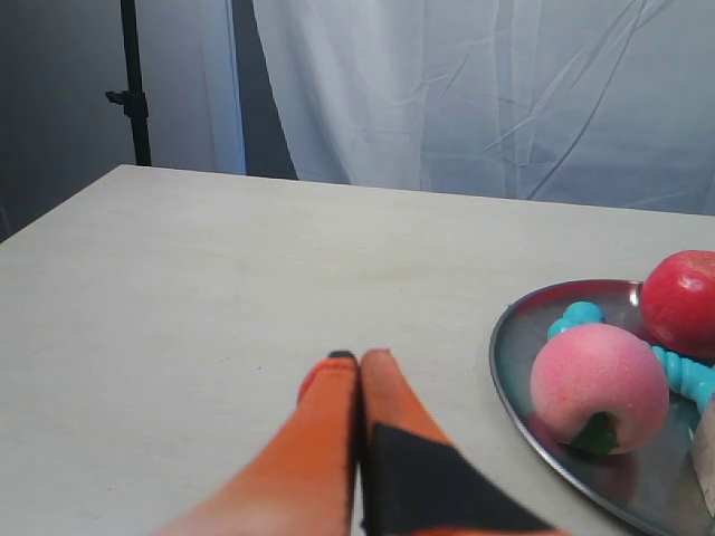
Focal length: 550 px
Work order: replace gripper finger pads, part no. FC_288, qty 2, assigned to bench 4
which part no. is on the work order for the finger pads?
The part number is FC_288.
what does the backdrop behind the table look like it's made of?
It looks like a thin, wrinkled sheet of fabric or plastic.
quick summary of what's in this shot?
A gripper with orange and black fingers is over a pale table, with a dark plate of fruit-like items and a teal object on the right and a pale sheet hanging behind.
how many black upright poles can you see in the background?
Just one
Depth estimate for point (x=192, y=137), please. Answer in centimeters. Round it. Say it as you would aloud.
One hundred four centimetres
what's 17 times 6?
102
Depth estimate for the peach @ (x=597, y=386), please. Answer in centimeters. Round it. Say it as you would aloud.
Thirty-one centimetres
